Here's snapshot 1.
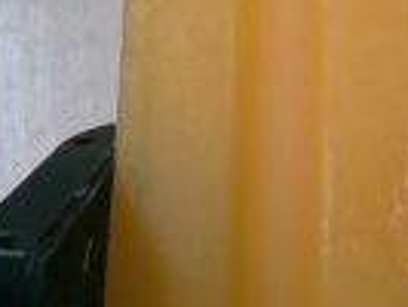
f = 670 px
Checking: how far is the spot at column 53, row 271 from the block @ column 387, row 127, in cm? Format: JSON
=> {"estimate_cm": 3.8}
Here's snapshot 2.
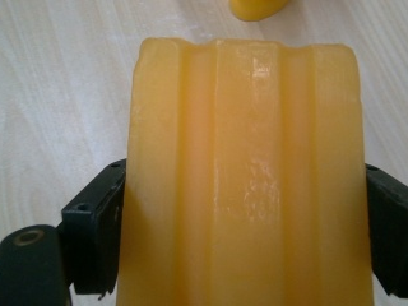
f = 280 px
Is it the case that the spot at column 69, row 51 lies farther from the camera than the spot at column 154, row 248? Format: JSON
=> {"estimate": true}
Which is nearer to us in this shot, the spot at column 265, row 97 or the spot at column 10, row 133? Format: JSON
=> {"estimate": "spot at column 265, row 97"}
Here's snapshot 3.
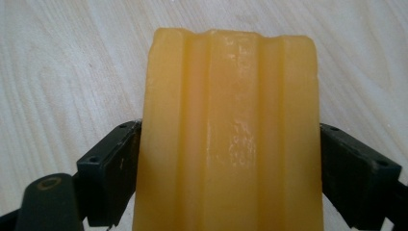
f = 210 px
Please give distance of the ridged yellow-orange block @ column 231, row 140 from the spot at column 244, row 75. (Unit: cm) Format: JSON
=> {"estimate_cm": 2.4}
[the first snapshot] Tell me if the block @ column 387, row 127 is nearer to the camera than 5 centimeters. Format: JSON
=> {"estimate": false}
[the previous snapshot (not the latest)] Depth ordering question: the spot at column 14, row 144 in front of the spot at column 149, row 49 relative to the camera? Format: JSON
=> {"estimate": false}
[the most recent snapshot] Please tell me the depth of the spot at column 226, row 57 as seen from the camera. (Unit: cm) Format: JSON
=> {"estimate_cm": 8.1}
